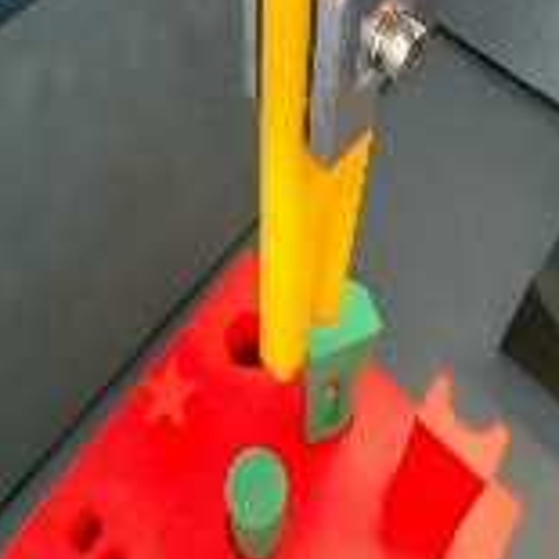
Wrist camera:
Between the red board seen at (131,528) and point (311,146), the one that comes first in depth is point (311,146).
The range from the camera to point (434,376) is 45.4 cm.
For point (297,412) versus point (196,268), the deeper object is point (196,268).
Point (156,19) appears at a camera distance of 44.4 cm.
In camera coordinates, point (528,449) has a depth of 42.9 cm.
The scene depth at point (373,23) is 10.7 cm.
The actual distance between the red board seen at (131,528) and point (528,449) is close to 28.6 cm.
